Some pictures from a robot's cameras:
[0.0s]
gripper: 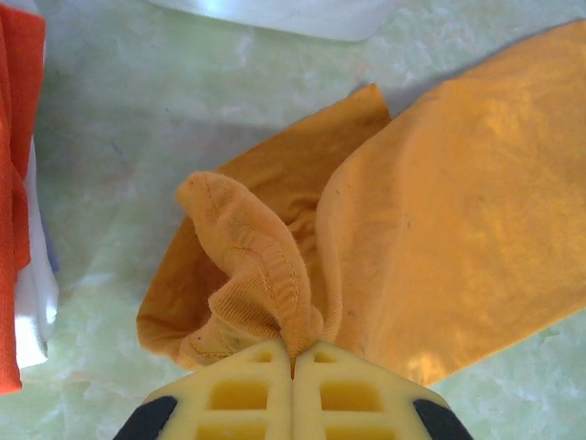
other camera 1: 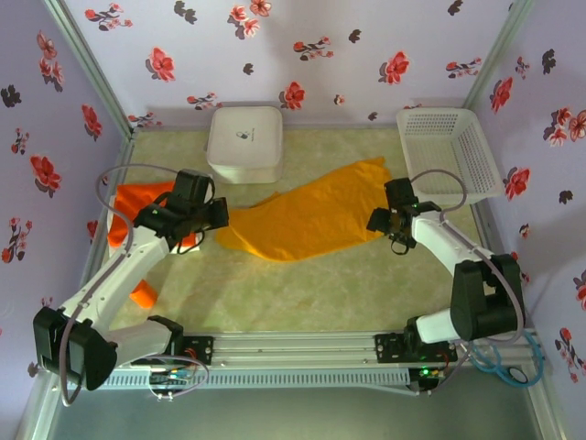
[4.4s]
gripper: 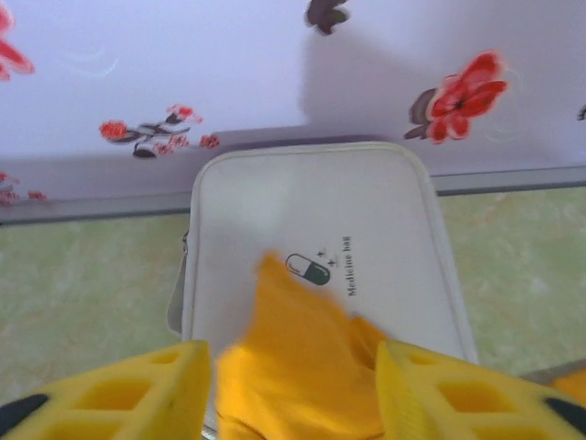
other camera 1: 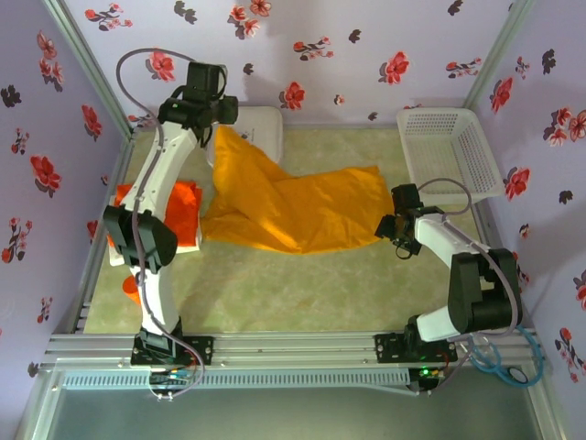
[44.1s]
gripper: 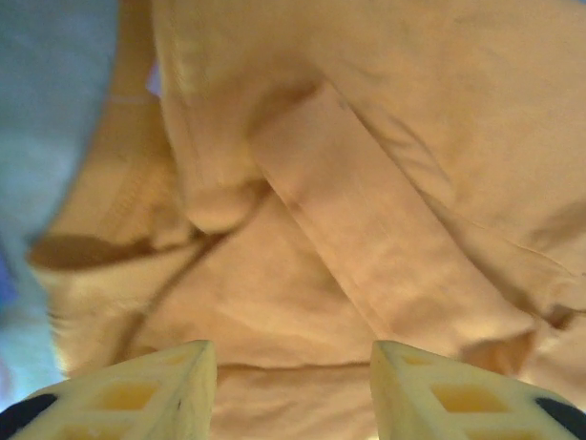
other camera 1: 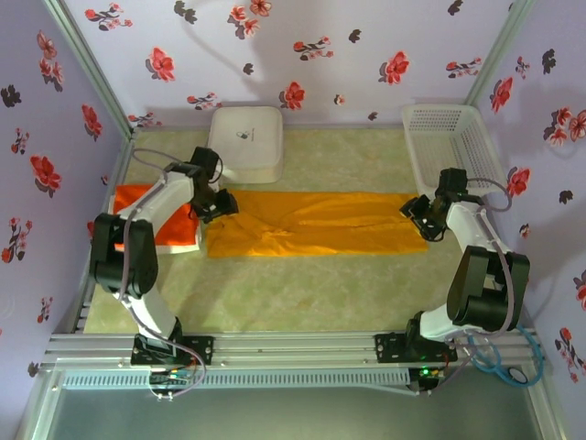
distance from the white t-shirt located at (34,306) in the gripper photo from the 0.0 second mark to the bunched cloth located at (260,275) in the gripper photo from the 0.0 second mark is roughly 15.2 centimeters
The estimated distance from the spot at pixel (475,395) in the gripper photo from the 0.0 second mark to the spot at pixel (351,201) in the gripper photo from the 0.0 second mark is 19.3 centimeters.
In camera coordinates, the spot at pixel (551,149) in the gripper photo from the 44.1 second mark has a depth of 18.2 centimeters.
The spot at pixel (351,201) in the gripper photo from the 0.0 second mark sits 27.7 centimeters from the camera.
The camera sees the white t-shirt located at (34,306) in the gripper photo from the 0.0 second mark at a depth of 18.7 centimeters.
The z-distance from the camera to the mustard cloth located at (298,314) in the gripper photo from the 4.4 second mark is 28.4 centimeters.
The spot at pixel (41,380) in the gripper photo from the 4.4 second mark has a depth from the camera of 36.2 centimeters.
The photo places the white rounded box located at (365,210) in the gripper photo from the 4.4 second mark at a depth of 33.9 centimeters.
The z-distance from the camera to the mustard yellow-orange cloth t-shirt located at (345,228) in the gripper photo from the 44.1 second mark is 16.1 centimeters.
